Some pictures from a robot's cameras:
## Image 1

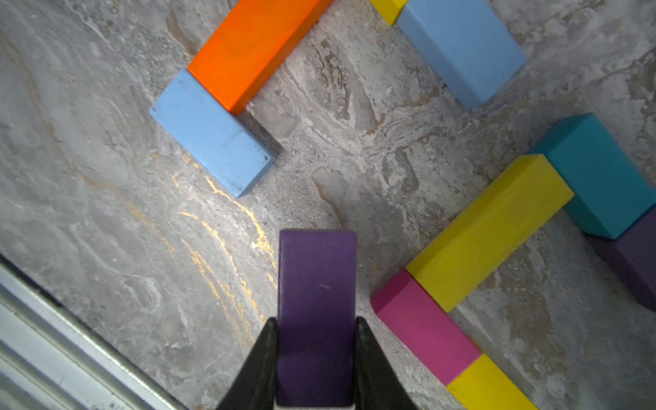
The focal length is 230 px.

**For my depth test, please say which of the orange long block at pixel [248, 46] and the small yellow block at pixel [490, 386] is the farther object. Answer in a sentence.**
The small yellow block is the farther one.

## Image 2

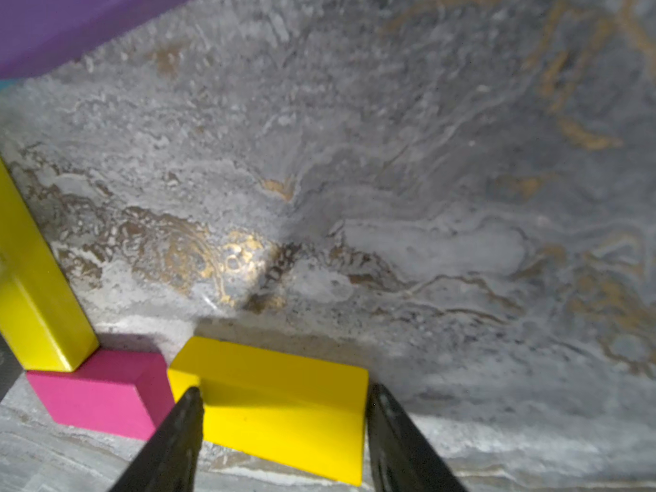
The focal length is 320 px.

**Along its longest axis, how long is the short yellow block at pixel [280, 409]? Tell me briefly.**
6.2cm, roughly.

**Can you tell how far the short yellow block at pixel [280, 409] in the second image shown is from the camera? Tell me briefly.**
About 9.3cm from the camera.

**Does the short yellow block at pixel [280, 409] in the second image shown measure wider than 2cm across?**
Yes.

